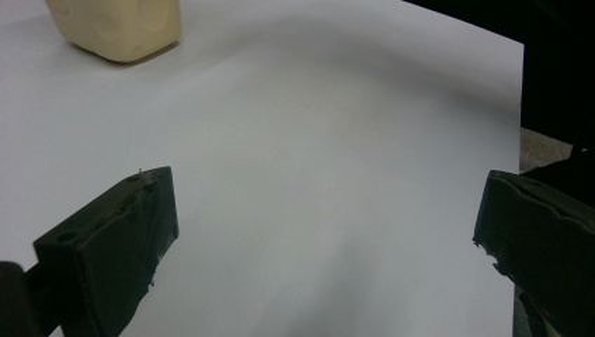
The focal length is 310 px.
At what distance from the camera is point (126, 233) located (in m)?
0.07

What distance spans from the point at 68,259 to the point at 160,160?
15.3cm

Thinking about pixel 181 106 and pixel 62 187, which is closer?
pixel 62 187

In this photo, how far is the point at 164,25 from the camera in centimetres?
26.7

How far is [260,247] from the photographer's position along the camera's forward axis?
0.17m

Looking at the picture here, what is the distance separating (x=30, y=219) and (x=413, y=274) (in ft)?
0.68

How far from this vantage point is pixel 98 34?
237mm

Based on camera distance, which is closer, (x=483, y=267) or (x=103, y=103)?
(x=483, y=267)

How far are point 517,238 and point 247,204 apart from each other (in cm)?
13.9

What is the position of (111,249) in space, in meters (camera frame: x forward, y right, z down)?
(0.061, -0.038, 0.016)

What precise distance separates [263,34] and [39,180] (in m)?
0.26

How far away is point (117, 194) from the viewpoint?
7.2 centimetres

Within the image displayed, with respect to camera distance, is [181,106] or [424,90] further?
[424,90]

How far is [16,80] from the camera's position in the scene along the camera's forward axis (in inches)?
8.97

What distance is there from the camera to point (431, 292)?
0.17 m

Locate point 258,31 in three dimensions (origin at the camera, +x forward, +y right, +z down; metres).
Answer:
(0.346, -0.044, -0.157)

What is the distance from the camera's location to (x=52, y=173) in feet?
0.58
